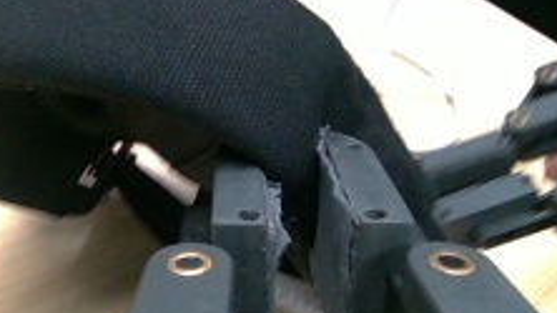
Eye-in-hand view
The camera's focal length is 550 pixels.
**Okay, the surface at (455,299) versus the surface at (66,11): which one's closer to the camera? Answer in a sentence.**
For the surface at (455,299) versus the surface at (66,11), closer to the camera is the surface at (455,299).

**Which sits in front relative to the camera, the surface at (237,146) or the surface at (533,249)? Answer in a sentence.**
Between the surface at (237,146) and the surface at (533,249), the lens is nearest to the surface at (237,146).

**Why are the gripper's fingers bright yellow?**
They are grey, not yellow.

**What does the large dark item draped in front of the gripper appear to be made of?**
It appears to be made of woven fabric.

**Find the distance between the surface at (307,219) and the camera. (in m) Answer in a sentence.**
The z-distance from the camera to the surface at (307,219) is 0.108 m.

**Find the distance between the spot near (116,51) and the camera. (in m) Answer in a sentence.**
The camera is separated from the spot near (116,51) by 0.090 m.

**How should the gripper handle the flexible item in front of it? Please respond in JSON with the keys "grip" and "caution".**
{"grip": "Pinch a fold firmly between the two fingers.", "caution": "Lift slowly so that it does not slip or snag."}

